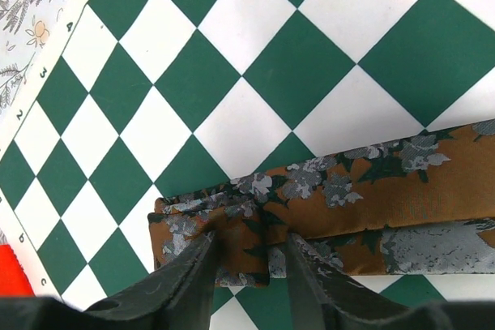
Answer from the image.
> Along the direction of approach, how far does the green-and-white chessboard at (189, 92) lie ahead of the tips (inches)? Answer in a sentence.
Ignoring sideways offset, the green-and-white chessboard is ahead of the fingertips along the tool axis by 2.8 in.
> left or right for the green-and-white chessboard
Answer in a sentence.
The green-and-white chessboard lies to the gripper's left.
